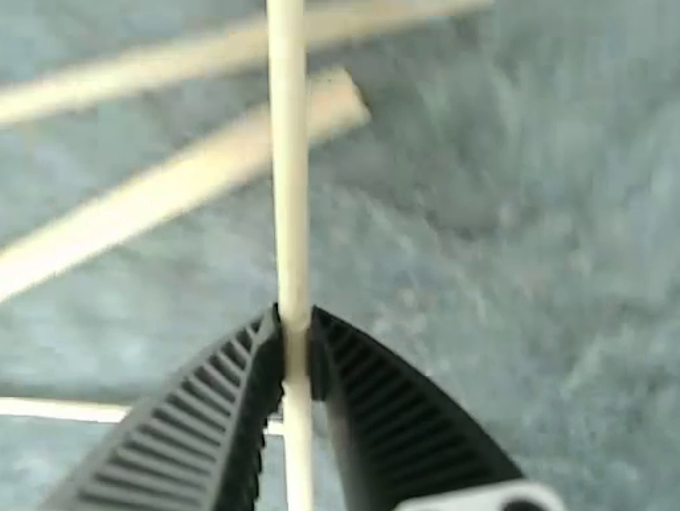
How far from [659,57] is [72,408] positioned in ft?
0.699

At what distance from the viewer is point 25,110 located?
188 mm

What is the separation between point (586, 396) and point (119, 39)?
7.00 inches

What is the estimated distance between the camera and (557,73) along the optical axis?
0.166m

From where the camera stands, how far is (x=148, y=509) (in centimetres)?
8.0

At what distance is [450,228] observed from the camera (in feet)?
0.586

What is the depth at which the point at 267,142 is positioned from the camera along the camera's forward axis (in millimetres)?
180

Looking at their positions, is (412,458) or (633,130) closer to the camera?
(412,458)

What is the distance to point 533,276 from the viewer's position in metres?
0.178

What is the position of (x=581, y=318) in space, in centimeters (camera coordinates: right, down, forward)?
(7.2, 1.9, 17.9)

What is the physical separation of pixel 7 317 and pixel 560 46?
0.195m

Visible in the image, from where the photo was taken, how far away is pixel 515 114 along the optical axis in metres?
0.170

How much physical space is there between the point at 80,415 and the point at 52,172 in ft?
0.270

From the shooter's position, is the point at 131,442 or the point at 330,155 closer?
the point at 131,442

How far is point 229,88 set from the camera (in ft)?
0.588

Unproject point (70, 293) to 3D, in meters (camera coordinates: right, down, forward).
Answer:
(-0.089, 0.012, 0.200)

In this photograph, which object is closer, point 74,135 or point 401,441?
point 401,441

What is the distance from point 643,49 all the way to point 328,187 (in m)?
0.095

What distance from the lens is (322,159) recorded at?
18.0cm

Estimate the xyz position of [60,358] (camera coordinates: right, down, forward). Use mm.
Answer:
(-95, 35, 205)
